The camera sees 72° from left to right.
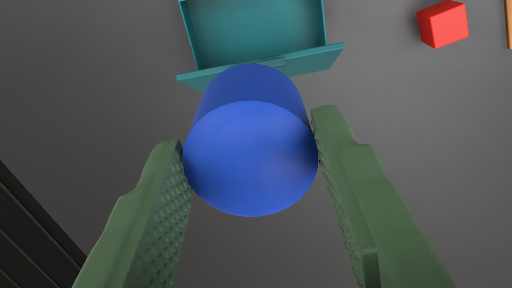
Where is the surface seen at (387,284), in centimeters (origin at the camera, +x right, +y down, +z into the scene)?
(2.5, 2.6, 6.6)

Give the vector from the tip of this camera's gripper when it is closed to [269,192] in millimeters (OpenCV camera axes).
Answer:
(7, 21, -17)

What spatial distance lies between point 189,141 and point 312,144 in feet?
0.142

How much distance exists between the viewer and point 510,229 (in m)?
0.762

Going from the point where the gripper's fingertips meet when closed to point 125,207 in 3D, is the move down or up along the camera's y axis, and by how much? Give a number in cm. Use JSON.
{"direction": "down", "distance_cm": 2.2}

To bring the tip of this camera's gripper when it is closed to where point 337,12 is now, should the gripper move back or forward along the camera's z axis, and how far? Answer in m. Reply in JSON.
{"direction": "forward", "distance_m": 0.401}

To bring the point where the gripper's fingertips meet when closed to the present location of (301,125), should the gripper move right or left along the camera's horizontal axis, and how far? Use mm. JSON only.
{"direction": "right", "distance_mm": 18}

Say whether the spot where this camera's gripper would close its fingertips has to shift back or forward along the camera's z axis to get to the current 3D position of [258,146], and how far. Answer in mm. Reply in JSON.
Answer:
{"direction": "back", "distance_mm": 26}

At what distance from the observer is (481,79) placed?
0.600 meters

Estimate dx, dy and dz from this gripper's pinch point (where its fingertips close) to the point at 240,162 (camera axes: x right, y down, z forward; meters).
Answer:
(-0.003, 0.010, -0.023)

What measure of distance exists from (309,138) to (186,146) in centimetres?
4.4

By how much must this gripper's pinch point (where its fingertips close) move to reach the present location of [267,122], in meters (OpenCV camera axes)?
(0.006, -0.004, -0.030)

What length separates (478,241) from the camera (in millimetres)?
778

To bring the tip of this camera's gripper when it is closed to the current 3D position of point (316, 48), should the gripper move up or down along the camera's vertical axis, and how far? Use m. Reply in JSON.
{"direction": "up", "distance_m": 0.104}

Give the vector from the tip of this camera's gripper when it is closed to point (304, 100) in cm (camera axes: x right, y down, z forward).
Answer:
(8.8, -7.3, 47.0)

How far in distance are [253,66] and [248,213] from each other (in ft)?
0.207

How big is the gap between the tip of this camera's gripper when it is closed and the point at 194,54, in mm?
413

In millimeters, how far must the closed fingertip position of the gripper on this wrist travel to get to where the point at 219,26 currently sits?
448

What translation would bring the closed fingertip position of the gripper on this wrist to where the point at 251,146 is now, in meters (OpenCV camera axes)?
(0.001, 0.004, -0.026)

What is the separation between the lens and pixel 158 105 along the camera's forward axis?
0.620 meters
